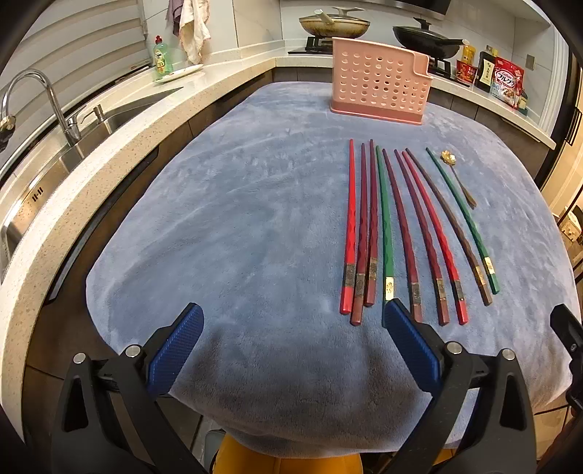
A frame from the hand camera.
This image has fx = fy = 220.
Measured from the camera, the surface at (188,207) is 22.3 centimetres away.
The surface at (180,132) sits deeper in the scene than the surface at (169,185), by 10.4 centimetres.
Relative to the camera, the surface at (332,373) sits at a depth of 12.7 centimetres.
Of the surface at (208,62) and the surface at (132,242), the more remote from the camera is the surface at (208,62).
